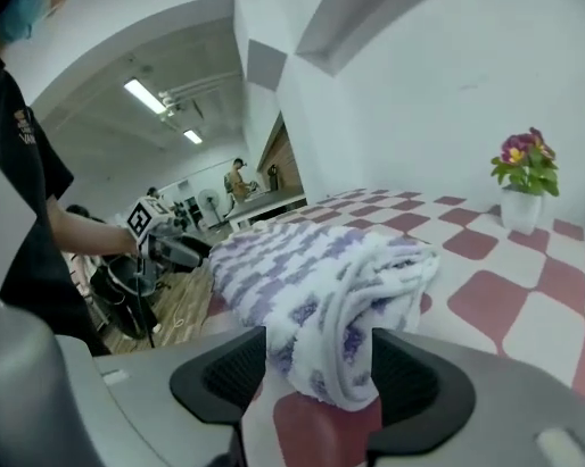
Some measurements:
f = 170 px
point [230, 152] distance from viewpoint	4.969 m
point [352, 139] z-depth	0.742 m
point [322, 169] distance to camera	0.787 m
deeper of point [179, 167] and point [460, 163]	Point [179, 167]
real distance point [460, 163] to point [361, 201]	0.315 m
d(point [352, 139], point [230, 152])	5.167 m
